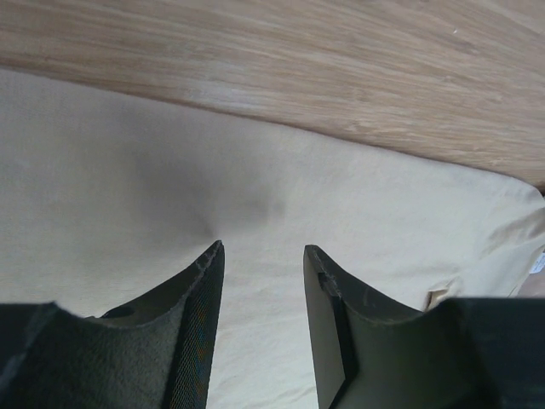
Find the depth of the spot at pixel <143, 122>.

12.0 centimetres.

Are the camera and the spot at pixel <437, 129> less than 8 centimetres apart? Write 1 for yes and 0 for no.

0

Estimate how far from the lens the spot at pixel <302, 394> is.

29.0 centimetres.

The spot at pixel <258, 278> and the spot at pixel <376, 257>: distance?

9.8 centimetres.

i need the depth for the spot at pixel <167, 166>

13.3 centimetres.

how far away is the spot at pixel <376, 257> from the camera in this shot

24.1 centimetres.

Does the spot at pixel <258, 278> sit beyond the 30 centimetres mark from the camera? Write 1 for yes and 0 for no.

0

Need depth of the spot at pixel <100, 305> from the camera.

14.7 centimetres.

